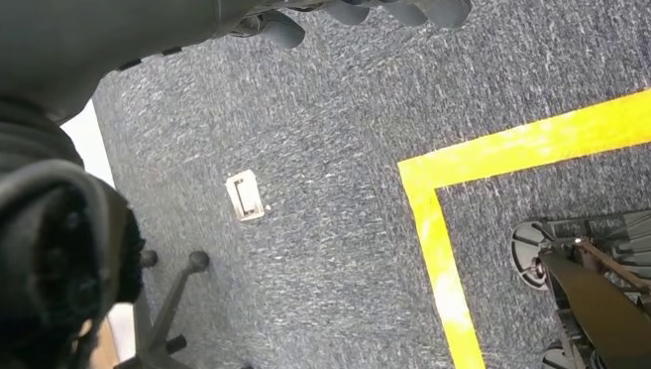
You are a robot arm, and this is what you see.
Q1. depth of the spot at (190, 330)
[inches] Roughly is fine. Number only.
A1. 23

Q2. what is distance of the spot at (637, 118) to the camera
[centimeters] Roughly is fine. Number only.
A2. 25

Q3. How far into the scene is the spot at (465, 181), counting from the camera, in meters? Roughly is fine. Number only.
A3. 0.33

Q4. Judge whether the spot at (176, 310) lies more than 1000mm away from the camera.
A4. no

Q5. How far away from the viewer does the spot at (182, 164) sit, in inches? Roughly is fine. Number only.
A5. 22

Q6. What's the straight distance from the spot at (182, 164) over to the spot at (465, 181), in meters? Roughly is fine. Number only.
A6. 0.37

